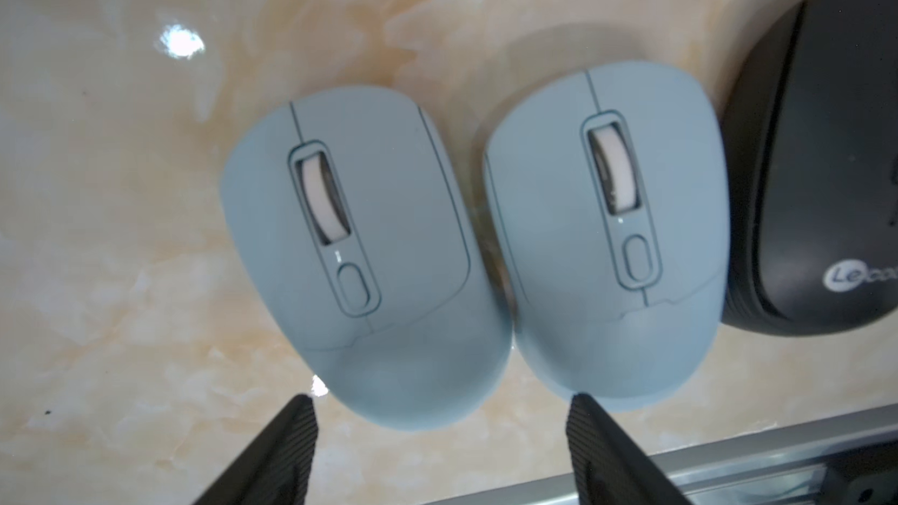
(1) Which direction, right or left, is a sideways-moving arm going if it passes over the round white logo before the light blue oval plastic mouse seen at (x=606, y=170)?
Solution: left
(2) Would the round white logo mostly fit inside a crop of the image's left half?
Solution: no
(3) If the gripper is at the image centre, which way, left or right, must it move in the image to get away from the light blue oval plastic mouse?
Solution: left
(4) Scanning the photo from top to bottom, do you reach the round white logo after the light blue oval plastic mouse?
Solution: yes
